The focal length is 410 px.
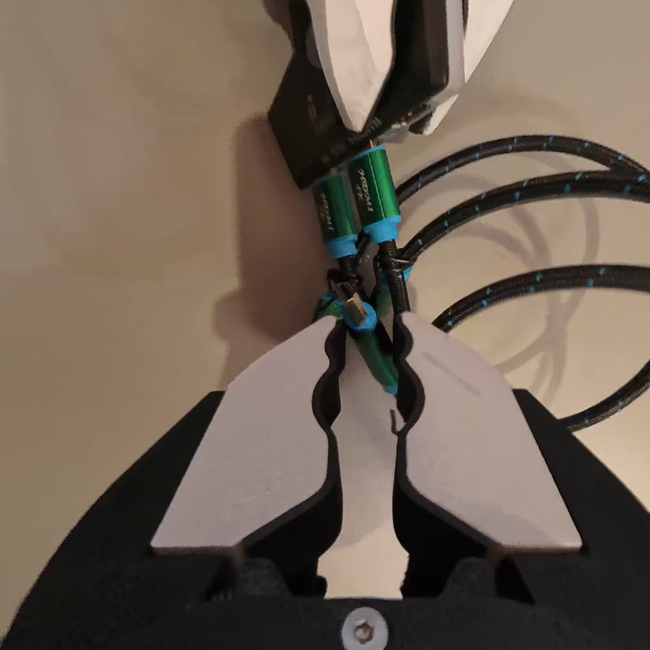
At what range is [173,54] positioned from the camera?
204mm

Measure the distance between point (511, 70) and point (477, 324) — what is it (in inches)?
4.82

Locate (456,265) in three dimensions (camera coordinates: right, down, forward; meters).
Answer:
(0.069, -0.029, 0.206)

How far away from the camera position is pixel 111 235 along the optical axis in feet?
0.698

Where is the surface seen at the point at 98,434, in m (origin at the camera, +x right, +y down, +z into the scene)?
(-0.112, 0.057, 0.222)

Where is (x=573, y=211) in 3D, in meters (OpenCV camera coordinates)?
(0.128, -0.057, 0.200)

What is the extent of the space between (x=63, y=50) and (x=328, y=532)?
0.772ft

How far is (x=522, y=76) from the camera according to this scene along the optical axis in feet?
0.641

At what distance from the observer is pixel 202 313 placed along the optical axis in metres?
0.214

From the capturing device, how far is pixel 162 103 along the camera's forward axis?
20.6cm

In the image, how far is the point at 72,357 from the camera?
219 mm

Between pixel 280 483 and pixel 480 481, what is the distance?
0.117 ft

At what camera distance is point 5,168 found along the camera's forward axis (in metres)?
0.212

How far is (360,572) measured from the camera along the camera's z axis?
0.224m

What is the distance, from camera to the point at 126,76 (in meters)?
0.206
